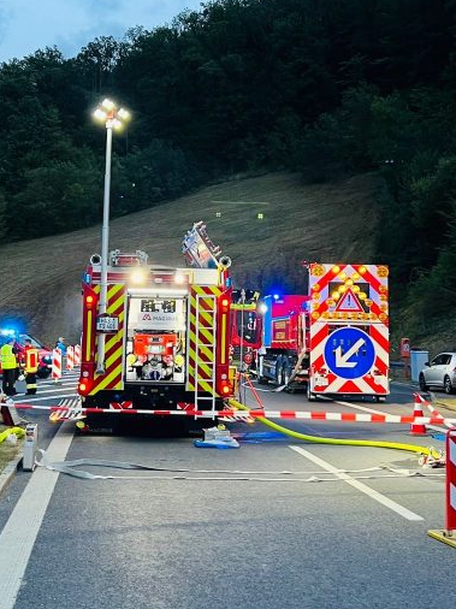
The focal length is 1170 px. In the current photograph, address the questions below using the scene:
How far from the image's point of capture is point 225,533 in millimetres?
9557

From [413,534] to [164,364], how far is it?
1047 cm

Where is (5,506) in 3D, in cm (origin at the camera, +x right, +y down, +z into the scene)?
(-208, 188, 1096)

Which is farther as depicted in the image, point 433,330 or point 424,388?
point 433,330

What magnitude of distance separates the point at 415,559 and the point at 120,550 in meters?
2.15

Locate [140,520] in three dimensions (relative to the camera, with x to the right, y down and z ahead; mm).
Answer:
(-767, 1876, 10262)

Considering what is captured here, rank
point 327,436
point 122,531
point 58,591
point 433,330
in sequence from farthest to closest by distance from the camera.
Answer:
point 433,330
point 327,436
point 122,531
point 58,591

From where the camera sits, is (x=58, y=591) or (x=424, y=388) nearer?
(x=58, y=591)

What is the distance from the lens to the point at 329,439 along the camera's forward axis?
18.0 meters

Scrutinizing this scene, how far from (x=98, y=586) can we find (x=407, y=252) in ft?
183

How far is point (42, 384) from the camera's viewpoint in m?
35.4

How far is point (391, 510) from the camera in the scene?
36.3 ft

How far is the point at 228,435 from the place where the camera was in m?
18.4

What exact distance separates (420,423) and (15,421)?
22.0 ft

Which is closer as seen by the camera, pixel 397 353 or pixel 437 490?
pixel 437 490

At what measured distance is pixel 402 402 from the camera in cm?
2964

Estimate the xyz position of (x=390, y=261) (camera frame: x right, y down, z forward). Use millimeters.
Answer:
(8668, -2296, 62642)

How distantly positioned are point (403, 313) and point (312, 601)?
49752 mm

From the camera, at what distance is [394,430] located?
2106 cm

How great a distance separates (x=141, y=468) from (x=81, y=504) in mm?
3364

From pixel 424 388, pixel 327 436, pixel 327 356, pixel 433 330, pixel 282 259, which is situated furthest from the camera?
pixel 282 259

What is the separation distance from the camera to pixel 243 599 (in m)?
7.14

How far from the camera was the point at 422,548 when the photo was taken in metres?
9.02
